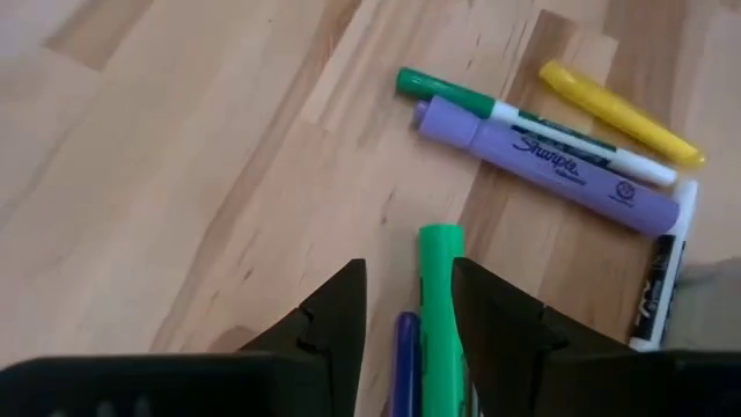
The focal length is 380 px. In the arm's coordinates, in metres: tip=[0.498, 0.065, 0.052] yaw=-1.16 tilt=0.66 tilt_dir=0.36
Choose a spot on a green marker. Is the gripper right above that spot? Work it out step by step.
Green marker: at (440, 313)
Going straight down, the gripper lands at: (399, 289)
Error right in the image ≈ 0.013 m
Error up in the image ≈ -0.010 m
Image right, in the arm's axes = (cos(yaw), sin(yaw)) = (cos(-1.16), sin(-1.16)) = (0.399, -0.917)
Image up, in the arm's axes = (-sin(yaw), cos(yaw)) = (0.917, 0.399)
Move = error right × image right + error up × image up = 0.013 × (0.399, -0.917) + (-0.010) × (0.917, 0.399) = (-0.004, -0.016) m
Target = tip + move = (0.498, 0.065) + (-0.004, -0.016) = (0.494, 0.049) m
Distance to move = √((-0.004)² + (-0.016)²) = 0.016 m
Lined up (within 0.02 m)? 0.016 < 0.02, so yes
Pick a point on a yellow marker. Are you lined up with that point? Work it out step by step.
Yellow marker: at (620, 112)
Going straight down, the gripper lands at: (399, 289)
Error right in the image ≈ 0.101 m
Error up in the image ≈ 0.079 m
Image right, in the arm's axes = (cos(yaw), sin(yaw)) = (cos(-1.16), sin(-1.16)) = (0.399, -0.917)
Image up, in the arm's axes = (-sin(yaw), cos(yaw)) = (0.917, 0.399)
Move = error right × image right + error up × image up = 0.101 × (0.399, -0.917) + 0.079 × (0.917, 0.399) = (0.113, -0.061) m
Target = tip + move = (0.498, 0.065) + (0.113, -0.061) = (0.611, 0.004) m
Distance to move = √(0.113² + (-0.061)²) = 0.128 m
Lined up (within 0.02 m)? 0.128 ≥ 0.02, so no
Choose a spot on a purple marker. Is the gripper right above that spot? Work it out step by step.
Purple marker: at (544, 165)
Going straight down, the gripper lands at: (399, 289)
Error right in the image ≈ 0.060 m
Error up in the image ≈ 0.051 m
Image right, in the arm's axes = (cos(yaw), sin(yaw)) = (cos(-1.16), sin(-1.16)) = (0.399, -0.917)
Image up, in the arm's axes = (-sin(yaw), cos(yaw)) = (0.917, 0.399)
Move = error right × image right + error up × image up = 0.060 × (0.399, -0.917) + 0.051 × (0.917, 0.399) = (0.071, -0.035) m
Target = tip + move = (0.498, 0.065) + (0.071, -0.035) = (0.569, 0.030) m
Distance to move = √(0.071² + (-0.035)²) = 0.079 m
Lined up (within 0.02 m)? 0.079 ≥ 0.02, so no
